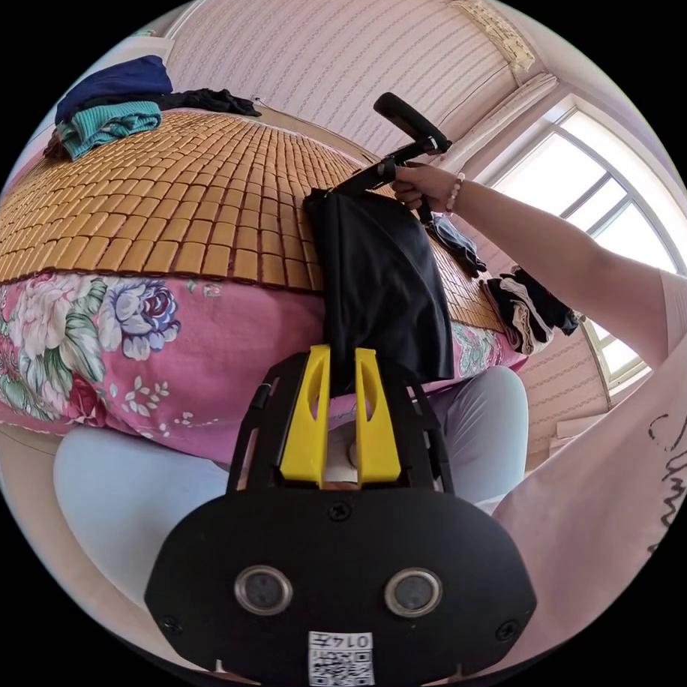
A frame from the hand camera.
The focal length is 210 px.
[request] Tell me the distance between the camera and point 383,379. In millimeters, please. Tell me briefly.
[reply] The distance between the lens and point 383,379 is 97 millimetres.
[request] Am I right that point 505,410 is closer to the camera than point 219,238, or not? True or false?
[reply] False.
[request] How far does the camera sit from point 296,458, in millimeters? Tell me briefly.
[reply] Point 296,458 lies at roughly 64 millimetres from the camera.
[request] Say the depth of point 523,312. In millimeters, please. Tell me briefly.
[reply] The distance from the camera to point 523,312 is 498 millimetres.
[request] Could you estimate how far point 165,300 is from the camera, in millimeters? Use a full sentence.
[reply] As far as I can tell, point 165,300 is 120 millimetres from the camera.
